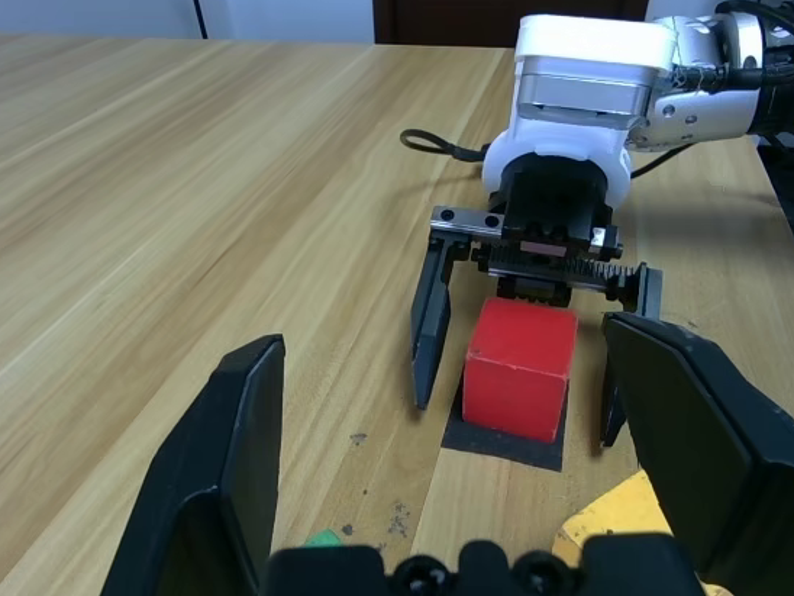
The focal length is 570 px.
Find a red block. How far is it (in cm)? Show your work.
Location: (517, 360)
Opposite edges: (505, 431), (529, 304)
Size in the image = √((529 - 505)² + (431 - 304)²) = 129 px
Actual size ≈ 5.5 cm
Depth = focal length × actual size / size in the image = 570 × 5.5 / 129 = 24.3 cm
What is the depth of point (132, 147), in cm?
50.3
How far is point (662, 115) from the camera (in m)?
0.281
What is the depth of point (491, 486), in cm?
22.5
